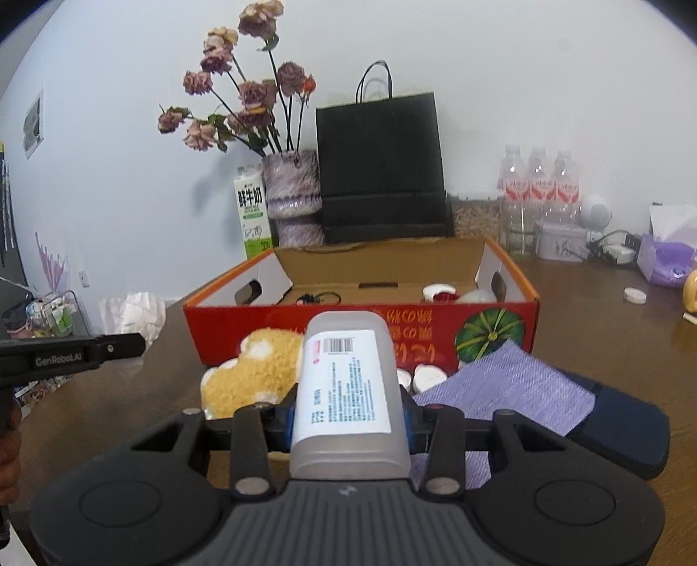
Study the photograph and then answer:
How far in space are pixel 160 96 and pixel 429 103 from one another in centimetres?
86.1

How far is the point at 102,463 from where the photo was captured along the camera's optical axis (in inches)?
1.98

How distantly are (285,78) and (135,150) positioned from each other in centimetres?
73.9

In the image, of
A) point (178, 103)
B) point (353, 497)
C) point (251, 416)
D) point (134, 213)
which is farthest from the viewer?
point (134, 213)

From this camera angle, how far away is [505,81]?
51.5 cm

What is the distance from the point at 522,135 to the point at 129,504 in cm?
79.7

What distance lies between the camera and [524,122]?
0.545 metres

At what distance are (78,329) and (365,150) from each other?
179.7 cm

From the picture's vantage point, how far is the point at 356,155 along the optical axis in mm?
596

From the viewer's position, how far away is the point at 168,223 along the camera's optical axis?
933 mm

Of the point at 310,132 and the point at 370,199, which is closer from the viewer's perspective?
the point at 370,199

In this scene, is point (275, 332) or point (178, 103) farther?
point (178, 103)

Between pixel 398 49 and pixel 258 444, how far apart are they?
805 mm

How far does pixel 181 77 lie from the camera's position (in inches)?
27.43

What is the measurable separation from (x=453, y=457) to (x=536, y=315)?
0.674 ft

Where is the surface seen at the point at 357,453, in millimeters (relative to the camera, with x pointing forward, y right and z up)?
(82, 2, -37)

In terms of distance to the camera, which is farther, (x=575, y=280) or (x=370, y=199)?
(x=370, y=199)

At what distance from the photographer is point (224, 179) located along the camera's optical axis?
0.812m

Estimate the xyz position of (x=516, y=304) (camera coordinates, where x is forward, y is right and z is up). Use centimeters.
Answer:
(22.5, 12.9, 0.7)

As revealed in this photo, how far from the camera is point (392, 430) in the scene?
0.285 ft

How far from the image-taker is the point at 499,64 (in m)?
0.499

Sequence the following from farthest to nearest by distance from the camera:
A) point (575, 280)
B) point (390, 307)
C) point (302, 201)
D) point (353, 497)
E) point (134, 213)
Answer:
point (134, 213) → point (302, 201) → point (575, 280) → point (390, 307) → point (353, 497)

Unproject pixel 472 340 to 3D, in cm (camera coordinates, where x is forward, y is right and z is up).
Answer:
(24.6, 9.9, -2.1)
